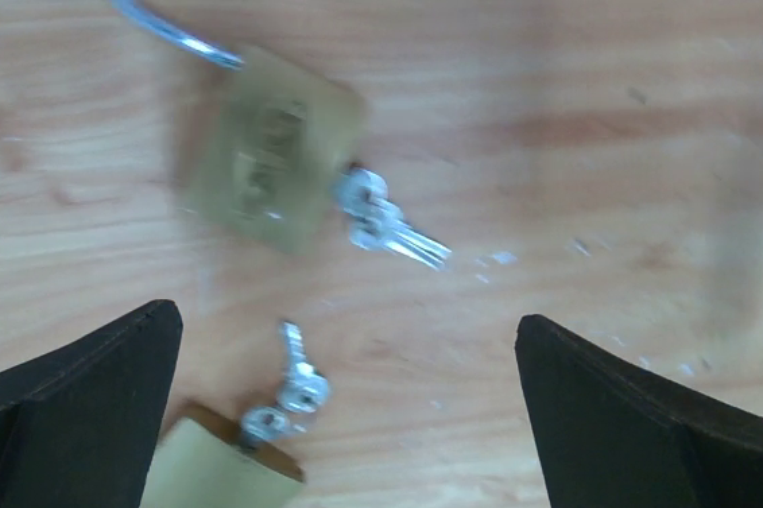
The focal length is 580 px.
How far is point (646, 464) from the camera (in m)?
0.084
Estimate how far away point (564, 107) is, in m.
0.243
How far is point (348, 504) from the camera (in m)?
0.293
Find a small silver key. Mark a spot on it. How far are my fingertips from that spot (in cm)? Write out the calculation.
Where the fingertips would meet: at (346, 323), depth ≈ 14.9 cm
Small silver key: at (379, 228), depth ≈ 24.6 cm
Forward = object depth - fingertip depth = 24.6 - 14.9 = 9.7 cm
Right of the fingertips ≈ 1.4 cm
Down from the fingertips ≈ -2.8 cm
Straight-line distance = sqrt(forward^2 + right^2 + down^2) = sqrt(9.7^2 + 1.4^2 + (-2.8)^2) = 10.2 cm
